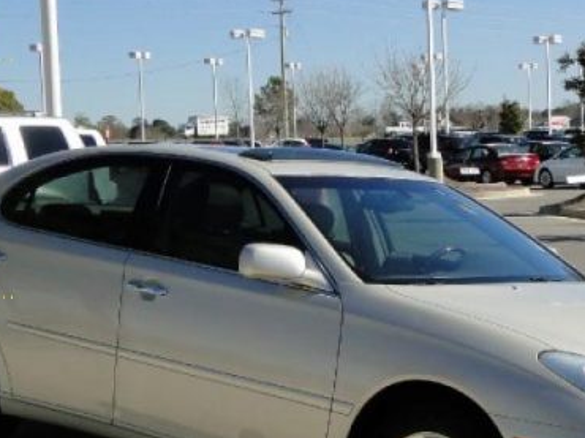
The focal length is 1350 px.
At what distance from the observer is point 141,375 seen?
591 cm

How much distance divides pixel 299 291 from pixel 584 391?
1.28 m

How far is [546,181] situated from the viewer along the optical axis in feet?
142

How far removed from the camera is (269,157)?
20.6ft

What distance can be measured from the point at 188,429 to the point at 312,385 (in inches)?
28.0

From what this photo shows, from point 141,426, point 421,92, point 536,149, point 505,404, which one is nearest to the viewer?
point 505,404

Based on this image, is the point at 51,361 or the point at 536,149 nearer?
the point at 51,361

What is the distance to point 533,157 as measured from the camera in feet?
149

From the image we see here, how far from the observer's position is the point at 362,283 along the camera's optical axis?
17.7ft

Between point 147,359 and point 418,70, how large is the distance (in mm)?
61925

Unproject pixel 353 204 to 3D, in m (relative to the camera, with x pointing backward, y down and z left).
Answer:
(-6.02, -0.06, -0.27)

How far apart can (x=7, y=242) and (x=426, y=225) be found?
2106 mm

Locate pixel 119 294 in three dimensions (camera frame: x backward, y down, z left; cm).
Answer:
(-607, 34, 78)

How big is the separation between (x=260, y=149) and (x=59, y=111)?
21.4 m

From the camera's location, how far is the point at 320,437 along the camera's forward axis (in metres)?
5.27

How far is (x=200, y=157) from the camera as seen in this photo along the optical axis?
6256mm

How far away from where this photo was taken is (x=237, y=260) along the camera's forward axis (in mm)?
5735

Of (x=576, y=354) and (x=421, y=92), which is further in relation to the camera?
(x=421, y=92)

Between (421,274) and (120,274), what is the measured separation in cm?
139

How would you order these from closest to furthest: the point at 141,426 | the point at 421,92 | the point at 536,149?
1. the point at 141,426
2. the point at 536,149
3. the point at 421,92

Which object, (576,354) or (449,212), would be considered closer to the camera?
(576,354)

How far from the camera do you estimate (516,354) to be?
4.87 meters

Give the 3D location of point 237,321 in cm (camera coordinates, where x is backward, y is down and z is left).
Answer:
(-560, 43, 23)
